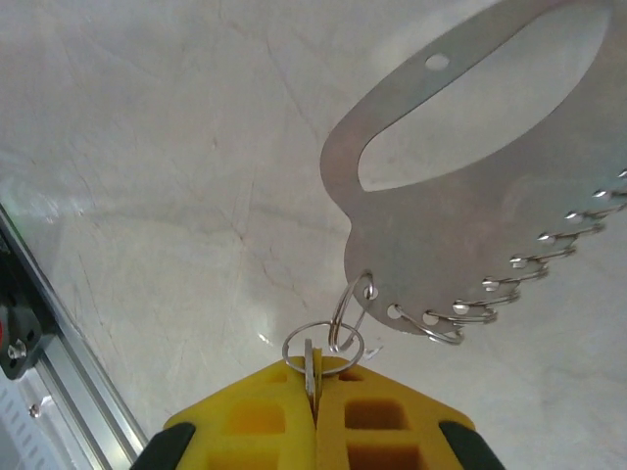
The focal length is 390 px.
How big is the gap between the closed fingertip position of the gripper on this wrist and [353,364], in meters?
0.01

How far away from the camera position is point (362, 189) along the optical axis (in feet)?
0.58

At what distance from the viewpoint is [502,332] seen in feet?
0.51

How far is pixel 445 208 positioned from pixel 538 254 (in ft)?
0.13

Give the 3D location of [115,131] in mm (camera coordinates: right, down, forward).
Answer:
(-126, -68, 248)

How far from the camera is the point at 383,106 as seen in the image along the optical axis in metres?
0.17

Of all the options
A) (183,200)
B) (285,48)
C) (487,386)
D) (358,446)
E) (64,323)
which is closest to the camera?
(358,446)

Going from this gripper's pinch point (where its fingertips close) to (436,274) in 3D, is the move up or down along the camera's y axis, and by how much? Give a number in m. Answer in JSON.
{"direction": "up", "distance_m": 0.019}

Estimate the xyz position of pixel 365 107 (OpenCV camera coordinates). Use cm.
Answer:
(2.6, -5.9, 17.5)

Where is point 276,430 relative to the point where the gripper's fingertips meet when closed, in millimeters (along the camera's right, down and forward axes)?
(-8, 1, -21)

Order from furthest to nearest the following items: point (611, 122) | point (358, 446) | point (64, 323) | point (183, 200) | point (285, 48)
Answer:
point (64, 323) → point (183, 200) → point (285, 48) → point (611, 122) → point (358, 446)

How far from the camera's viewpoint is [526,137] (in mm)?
147

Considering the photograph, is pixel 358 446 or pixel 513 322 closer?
pixel 358 446

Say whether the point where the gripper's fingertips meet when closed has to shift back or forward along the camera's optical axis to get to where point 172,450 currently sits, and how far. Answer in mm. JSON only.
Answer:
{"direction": "back", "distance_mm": 35}

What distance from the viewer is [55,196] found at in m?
0.28

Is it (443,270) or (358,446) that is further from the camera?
(443,270)

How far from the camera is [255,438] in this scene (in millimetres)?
60

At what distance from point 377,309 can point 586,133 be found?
105 millimetres

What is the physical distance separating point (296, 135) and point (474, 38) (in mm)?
87

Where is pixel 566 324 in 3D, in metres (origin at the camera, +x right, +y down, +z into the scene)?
(0.098, 0.034, 0.146)

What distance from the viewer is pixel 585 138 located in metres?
0.14

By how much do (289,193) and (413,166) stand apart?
0.06 metres

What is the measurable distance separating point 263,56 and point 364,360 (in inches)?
6.31

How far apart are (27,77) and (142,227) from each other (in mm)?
161

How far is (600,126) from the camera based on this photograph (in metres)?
0.14

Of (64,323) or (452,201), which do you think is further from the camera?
(64,323)

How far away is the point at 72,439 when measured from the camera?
0.28 metres
